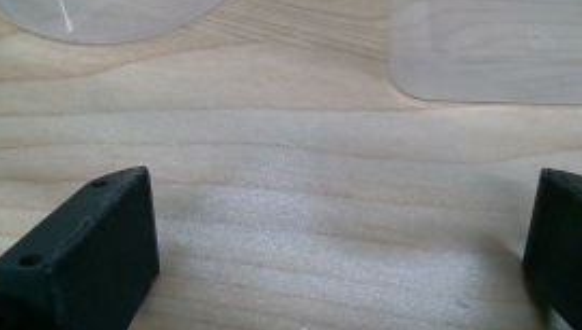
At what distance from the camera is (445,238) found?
0.342 feet

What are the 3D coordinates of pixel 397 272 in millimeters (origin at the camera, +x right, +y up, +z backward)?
(23, -23, -101)

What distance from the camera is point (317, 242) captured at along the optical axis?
0.10 meters

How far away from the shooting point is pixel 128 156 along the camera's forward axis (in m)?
0.12

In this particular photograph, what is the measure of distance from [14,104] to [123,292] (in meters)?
0.07

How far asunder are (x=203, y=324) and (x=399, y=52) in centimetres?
8.7

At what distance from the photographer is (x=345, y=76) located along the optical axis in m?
0.13

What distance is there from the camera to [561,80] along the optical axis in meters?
0.12

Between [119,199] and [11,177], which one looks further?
[11,177]

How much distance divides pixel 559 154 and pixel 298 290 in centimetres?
7.3

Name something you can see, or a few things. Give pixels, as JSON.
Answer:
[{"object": "clear rectangular container", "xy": [546, 18]}]

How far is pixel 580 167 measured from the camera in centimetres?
11.2

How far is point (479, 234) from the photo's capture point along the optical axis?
0.10 meters

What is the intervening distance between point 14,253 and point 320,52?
92 millimetres

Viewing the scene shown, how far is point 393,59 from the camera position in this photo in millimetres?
129

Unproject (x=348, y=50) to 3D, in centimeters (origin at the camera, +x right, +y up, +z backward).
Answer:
(1.6, 3.2, -13.1)

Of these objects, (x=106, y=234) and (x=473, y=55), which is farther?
(x=473, y=55)

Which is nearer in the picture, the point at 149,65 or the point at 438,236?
the point at 438,236
